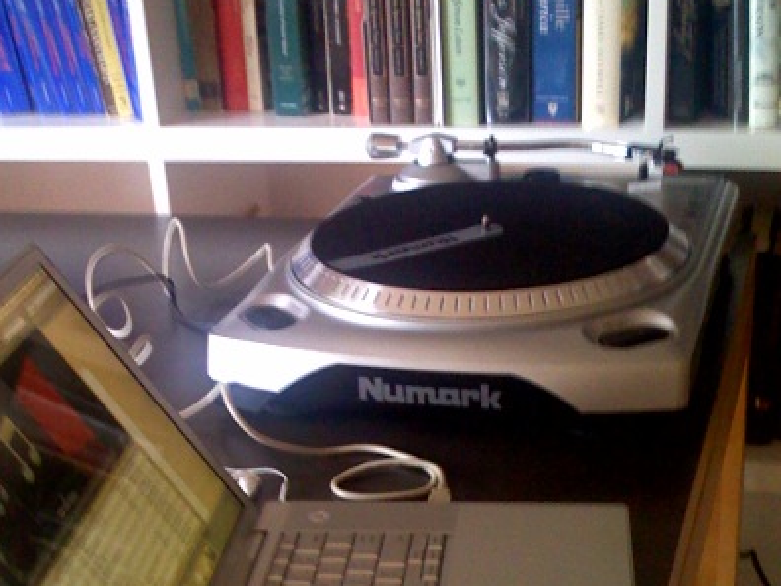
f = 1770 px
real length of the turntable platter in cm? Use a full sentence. Lengthwise, the turntable platter comes in at around 32 cm.
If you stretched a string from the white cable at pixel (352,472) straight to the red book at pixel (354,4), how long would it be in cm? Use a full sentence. Measured point to point, the white cable at pixel (352,472) and the red book at pixel (354,4) are 76 cm apart.
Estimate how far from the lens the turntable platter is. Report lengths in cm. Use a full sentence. Seen from the camera, the turntable platter lies at a depth of 141 cm.
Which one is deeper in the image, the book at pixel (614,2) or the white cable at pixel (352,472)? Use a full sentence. Ranking the white cable at pixel (352,472) and the book at pixel (614,2) by depth, the farther comes out as the book.
